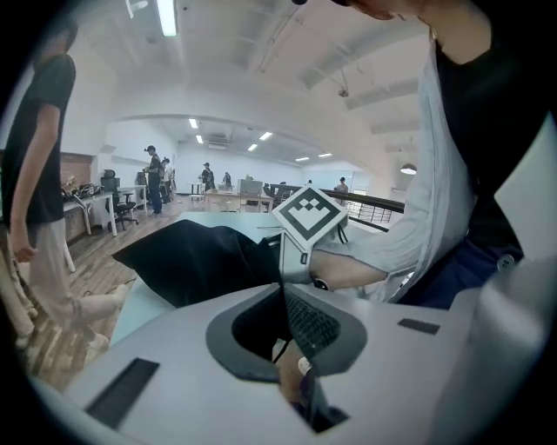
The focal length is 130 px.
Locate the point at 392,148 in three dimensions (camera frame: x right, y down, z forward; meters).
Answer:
(4.632, -3.013, 3.931)

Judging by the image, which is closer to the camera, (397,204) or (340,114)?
(397,204)

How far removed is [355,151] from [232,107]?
366.5cm

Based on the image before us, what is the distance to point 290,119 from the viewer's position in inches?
95.59

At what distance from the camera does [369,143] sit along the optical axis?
12.223ft

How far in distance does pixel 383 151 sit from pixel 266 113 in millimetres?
5038

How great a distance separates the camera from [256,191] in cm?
231.4

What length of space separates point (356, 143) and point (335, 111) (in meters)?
1.242

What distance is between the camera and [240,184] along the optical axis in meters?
2.155

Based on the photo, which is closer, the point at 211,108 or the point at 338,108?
the point at 211,108

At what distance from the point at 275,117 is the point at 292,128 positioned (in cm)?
44.8

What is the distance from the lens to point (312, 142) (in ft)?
9.250

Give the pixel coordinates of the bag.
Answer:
(191, 260)

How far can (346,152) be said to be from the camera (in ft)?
11.118

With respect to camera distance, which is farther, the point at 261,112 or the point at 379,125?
the point at 379,125

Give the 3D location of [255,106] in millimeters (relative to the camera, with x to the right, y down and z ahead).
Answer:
(-472, -2271, 2063)

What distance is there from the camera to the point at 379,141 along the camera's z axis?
3.903 meters

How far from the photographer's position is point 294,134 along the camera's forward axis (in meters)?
2.580
